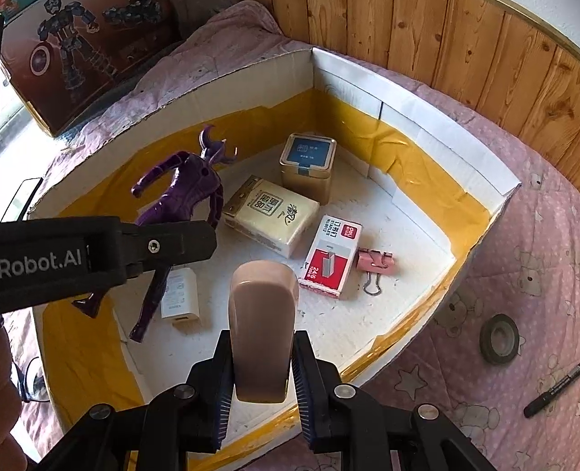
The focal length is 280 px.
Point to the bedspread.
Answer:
(536, 276)

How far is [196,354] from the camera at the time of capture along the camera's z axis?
0.208m

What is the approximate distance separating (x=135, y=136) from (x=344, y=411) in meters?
0.224

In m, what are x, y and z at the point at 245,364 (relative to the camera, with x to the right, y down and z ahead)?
(-0.016, 0.047, 0.094)

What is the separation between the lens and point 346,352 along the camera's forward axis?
0.675 ft

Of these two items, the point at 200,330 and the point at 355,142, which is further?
the point at 355,142

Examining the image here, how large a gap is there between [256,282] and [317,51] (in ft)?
0.795

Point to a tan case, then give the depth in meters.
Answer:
(261,322), 0.091 meters

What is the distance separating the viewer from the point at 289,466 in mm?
159

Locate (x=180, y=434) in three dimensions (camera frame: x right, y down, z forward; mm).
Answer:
(-28, 52, 56)

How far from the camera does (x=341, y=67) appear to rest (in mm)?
220

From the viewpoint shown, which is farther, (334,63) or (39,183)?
(39,183)

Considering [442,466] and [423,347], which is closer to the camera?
[442,466]

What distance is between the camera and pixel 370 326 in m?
0.215

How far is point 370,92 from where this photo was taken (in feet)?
0.699

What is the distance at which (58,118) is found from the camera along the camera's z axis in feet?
1.386

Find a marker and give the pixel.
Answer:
[555, 387]

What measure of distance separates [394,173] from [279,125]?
128mm

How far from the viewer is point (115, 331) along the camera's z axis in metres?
0.206

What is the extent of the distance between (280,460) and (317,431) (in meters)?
0.155
